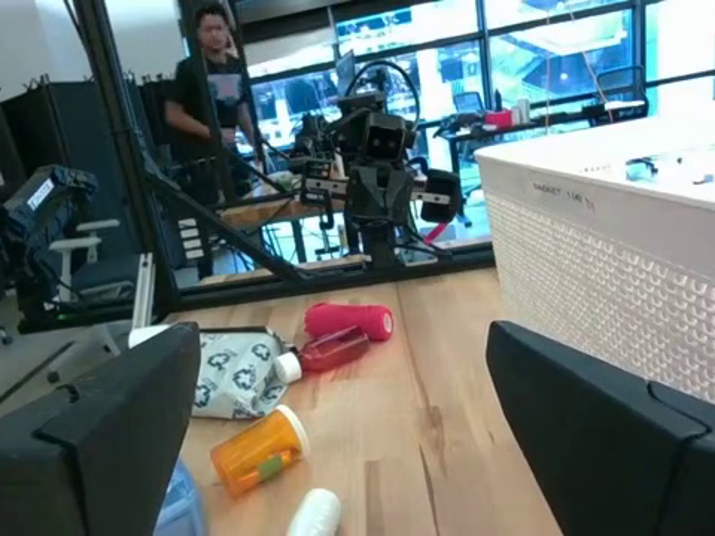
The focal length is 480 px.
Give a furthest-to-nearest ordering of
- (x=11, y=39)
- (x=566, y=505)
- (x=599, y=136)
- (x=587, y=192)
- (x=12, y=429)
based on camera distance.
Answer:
(x=11, y=39), (x=599, y=136), (x=587, y=192), (x=566, y=505), (x=12, y=429)

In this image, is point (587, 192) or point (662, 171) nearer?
point (587, 192)

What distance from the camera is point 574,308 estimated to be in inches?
8.55

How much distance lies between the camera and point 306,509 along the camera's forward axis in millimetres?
327

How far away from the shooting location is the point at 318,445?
1.328 feet

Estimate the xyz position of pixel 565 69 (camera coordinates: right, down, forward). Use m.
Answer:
(1.815, -1.750, 4.432)

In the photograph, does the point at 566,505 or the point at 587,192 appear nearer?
the point at 566,505

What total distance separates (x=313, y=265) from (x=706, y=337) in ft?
2.366

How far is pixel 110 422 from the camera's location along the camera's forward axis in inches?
2.39

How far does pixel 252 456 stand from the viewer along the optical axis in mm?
364

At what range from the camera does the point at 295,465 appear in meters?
0.385

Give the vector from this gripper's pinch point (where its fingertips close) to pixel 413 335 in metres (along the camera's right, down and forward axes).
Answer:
(0.063, 0.060, 0.467)

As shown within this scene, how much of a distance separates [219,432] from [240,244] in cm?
40.7

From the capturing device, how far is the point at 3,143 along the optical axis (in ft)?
10.317

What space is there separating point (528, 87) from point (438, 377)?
4.571 m

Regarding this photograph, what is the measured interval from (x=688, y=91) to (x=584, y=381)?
5.355 meters

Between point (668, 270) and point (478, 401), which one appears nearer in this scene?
point (668, 270)

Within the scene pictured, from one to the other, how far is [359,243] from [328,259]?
9.1cm

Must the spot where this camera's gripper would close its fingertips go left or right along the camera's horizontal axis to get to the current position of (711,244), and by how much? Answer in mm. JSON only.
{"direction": "right", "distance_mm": 91}

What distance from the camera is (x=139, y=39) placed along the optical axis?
3.635 meters

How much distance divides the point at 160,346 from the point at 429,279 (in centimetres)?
68.4

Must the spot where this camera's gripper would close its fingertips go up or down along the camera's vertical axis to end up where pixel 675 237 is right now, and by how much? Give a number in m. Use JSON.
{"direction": "up", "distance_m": 0.027}

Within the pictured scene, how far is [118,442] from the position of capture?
0.062m

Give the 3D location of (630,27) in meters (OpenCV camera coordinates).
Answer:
(2.308, -2.045, 4.322)

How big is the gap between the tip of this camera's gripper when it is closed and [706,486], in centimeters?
6.3

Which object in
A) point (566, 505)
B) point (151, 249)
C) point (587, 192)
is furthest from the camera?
point (151, 249)

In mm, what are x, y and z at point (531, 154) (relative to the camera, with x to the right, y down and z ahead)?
(114, -75, 332)
